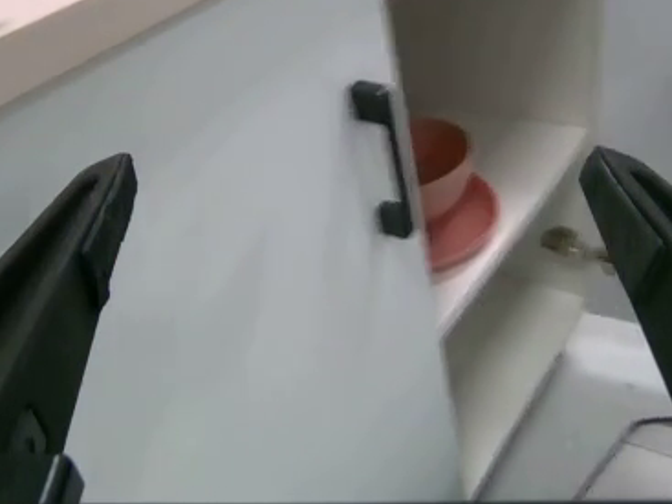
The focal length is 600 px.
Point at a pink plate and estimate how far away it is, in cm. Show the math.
Location: (462, 228)
Opposite edges: (447, 215), (482, 247)
Span in the image = √((482 - 447)² + (247 - 215)²) = 47 px
Real span ≈ 5.0 cm
Depth = focal length · real span / span in the image = 600 · 5.0 / 47 = 63.8 cm
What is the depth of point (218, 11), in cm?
24.1
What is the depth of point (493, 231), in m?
0.606
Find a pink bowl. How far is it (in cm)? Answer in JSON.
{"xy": [438, 136], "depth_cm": 65.9}
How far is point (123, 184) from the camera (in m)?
0.117
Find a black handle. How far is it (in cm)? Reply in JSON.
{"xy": [368, 92], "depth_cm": 32.3}
